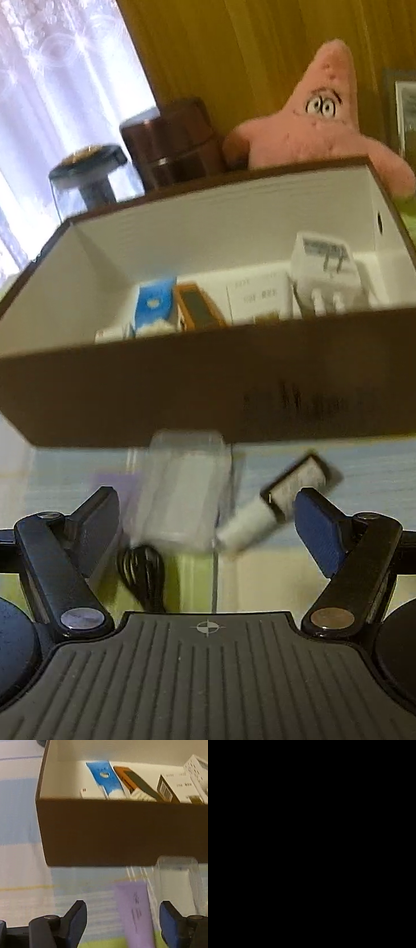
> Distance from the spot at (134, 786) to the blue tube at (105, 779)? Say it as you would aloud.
five centimetres
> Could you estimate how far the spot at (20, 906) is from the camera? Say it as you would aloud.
twenty-eight centimetres
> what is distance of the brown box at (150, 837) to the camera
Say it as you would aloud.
twenty-eight centimetres
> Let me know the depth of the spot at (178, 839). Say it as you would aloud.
twenty-nine centimetres
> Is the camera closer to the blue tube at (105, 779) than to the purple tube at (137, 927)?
nope
